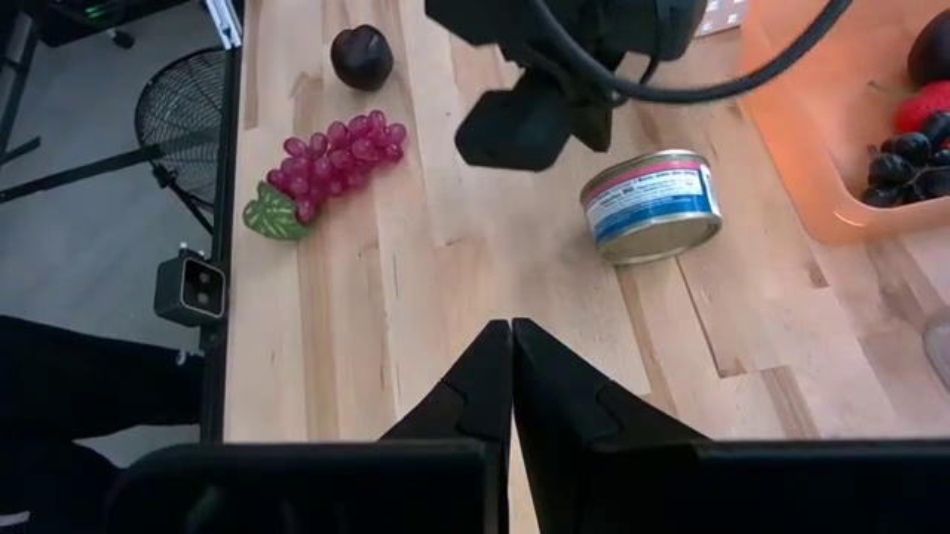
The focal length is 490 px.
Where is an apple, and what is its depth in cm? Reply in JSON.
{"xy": [361, 52], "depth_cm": 43.7}
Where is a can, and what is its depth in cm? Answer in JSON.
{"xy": [647, 199], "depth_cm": 28.5}
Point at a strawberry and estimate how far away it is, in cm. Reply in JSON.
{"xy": [909, 117], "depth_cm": 32.6}
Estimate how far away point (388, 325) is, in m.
0.378
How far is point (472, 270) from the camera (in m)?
0.380
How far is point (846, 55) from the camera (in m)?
0.378
